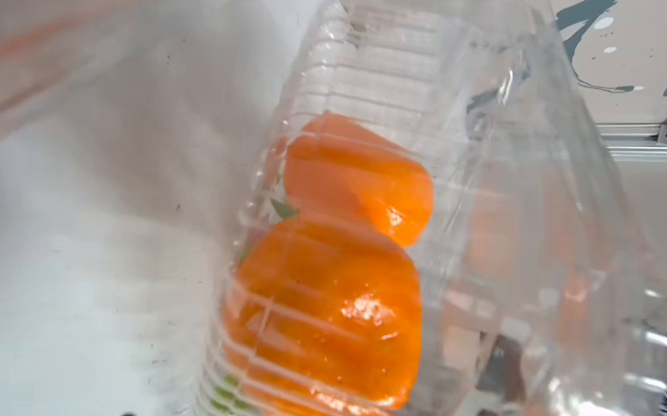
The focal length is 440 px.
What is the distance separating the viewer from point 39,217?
0.13 meters

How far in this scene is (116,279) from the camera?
0.16 metres

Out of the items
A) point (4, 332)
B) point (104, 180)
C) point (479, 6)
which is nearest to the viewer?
point (4, 332)

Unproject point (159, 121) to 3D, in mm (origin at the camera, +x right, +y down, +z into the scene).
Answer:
(-72, -34, 176)

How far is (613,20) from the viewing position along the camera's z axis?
0.48m

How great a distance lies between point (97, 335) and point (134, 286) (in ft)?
0.07

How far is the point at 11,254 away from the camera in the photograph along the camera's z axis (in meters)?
0.12

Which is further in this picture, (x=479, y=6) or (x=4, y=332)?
(x=479, y=6)

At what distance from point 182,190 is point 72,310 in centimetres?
6.8

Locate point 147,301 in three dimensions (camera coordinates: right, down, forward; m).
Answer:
(-0.075, 0.035, 0.177)

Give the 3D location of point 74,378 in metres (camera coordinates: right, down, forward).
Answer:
(-0.086, 0.053, 0.145)

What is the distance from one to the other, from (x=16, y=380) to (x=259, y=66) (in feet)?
0.62

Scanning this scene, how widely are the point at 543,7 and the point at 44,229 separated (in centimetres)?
49.5

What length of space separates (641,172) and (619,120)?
79 mm

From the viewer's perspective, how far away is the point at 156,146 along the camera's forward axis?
6.90 inches

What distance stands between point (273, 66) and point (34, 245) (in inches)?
7.24

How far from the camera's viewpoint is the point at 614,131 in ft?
2.24

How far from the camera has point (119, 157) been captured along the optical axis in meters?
0.16

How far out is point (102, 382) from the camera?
0.16 meters

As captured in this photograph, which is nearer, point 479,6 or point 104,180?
point 104,180

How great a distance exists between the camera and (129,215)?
16.4cm

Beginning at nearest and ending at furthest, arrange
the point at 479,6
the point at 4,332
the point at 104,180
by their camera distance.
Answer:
the point at 4,332 < the point at 104,180 < the point at 479,6
